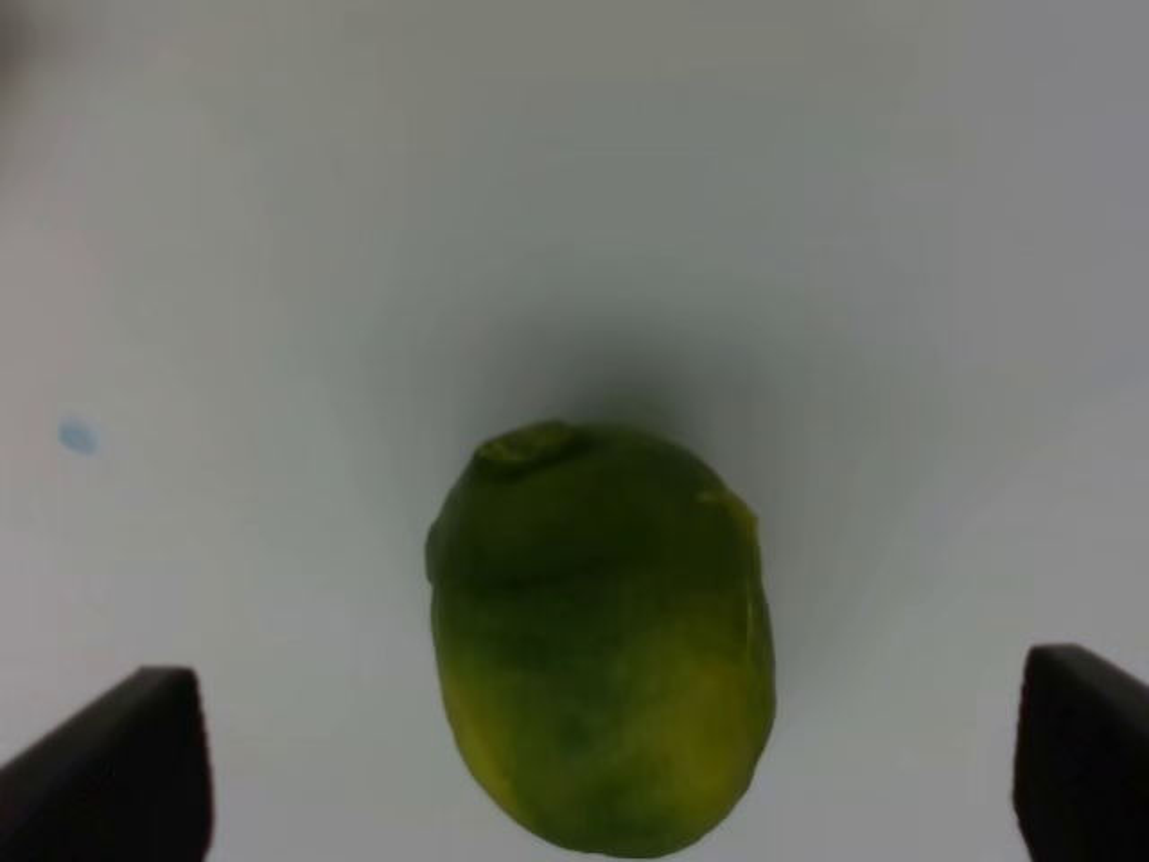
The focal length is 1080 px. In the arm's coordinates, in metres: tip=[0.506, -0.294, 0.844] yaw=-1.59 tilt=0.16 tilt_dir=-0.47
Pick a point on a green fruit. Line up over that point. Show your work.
Green fruit: pixel (600, 620)
Where the gripper would land: (575, 537)
Offset right in the picture ≈ 0.003 m
Offset up in the picture ≈ -0.012 m
Picture right, in the arm's axes = (cos(yaw), sin(yaw)) = (cos(-1.59), sin(-1.59)) = (-0.019, -1.000)
Picture up, in the arm's axes = (-sin(yaw), cos(yaw)) = (1.000, -0.019)
Move = offset right × picture right + offset up × picture up = 0.003 × (-0.019, -1.000) + (-0.012) × (1.000, -0.019) = (-0.012, -0.003) m
Target = tip + move = (0.506, -0.294) + (-0.012, -0.003) = (0.494, -0.297) m
Length of the move = √((-0.012)² + (-0.003)²) = 0.012 m
Lined up before moving (within 0.02 m)? 0.012 < 0.02, so yes
